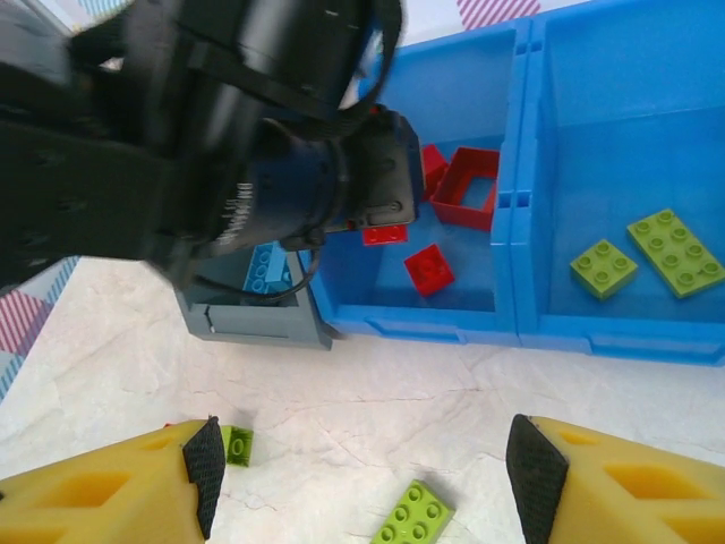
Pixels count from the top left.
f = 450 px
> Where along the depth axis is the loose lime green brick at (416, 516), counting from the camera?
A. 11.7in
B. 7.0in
A
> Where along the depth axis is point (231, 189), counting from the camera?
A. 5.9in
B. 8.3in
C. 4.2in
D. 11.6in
A
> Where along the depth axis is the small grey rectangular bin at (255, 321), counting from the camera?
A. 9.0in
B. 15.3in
B
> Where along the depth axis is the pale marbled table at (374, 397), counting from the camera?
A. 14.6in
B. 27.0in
A
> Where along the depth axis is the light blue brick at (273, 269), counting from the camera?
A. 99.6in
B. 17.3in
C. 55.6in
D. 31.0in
B
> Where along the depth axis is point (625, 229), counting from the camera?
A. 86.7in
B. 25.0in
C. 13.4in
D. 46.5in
C
